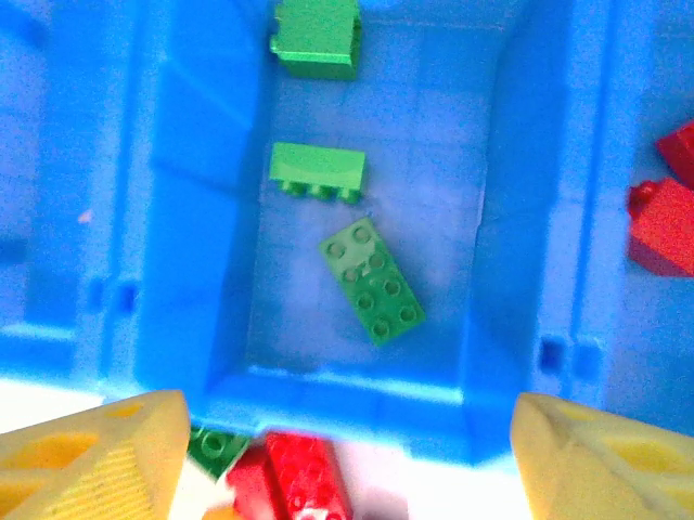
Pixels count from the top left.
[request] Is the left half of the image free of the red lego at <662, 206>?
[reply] Yes.
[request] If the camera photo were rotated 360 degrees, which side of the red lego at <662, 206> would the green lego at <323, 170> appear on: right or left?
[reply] Left.
